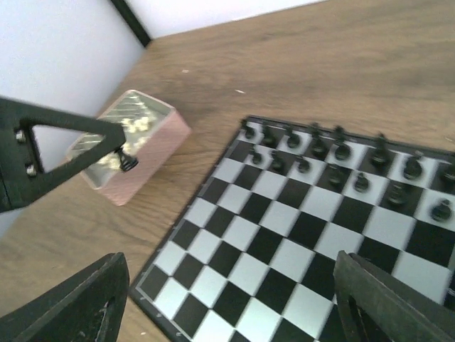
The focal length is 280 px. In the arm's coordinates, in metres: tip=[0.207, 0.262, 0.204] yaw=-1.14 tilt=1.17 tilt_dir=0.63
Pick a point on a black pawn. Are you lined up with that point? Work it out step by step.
Black pawn: pixel (441, 211)
Going straight down, the gripper lands at: (323, 340)
Offset right in the image ≈ 0.114 m
Offset up in the image ≈ 0.085 m
Image right, in the arm's axes = (cos(yaw), sin(yaw)) = (cos(-1.14), sin(-1.14)) = (0.418, -0.909)
Image up, in the arm's axes = (-sin(yaw), cos(yaw)) = (0.909, 0.418)
Move = offset right · image right + offset up · image up = 0.114 · (0.418, -0.909) + 0.085 · (0.909, 0.418) = (0.125, -0.068) m
Target = tip + move = (0.207, 0.262) + (0.125, -0.068) = (0.332, 0.194) m
Length of the move = √(0.125² + (-0.068)²) = 0.142 m
Lined up (within 0.02 m)? 0.142 ≥ 0.02, so no
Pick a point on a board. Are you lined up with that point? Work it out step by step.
Board: pixel (240, 270)
Going straight down, the gripper lands at: (323, 340)
Offset right in the image ≈ -0.068 m
Offset up in the image ≈ 0.064 m
Image right, in the arm's axes = (cos(yaw), sin(yaw)) = (cos(-1.14), sin(-1.14)) = (0.418, -0.909)
Image up, in the arm's axes = (-sin(yaw), cos(yaw)) = (0.909, 0.418)
Move = offset right · image right + offset up · image up = -0.068 · (0.418, -0.909) + 0.064 · (0.909, 0.418) = (0.030, 0.089) m
Target = tip + move = (0.207, 0.262) + (0.030, 0.089) = (0.237, 0.351) m
Length of the move = √(0.030² + 0.089²) = 0.094 m
Lined up (within 0.02 m)? 0.094 ≥ 0.02, so no
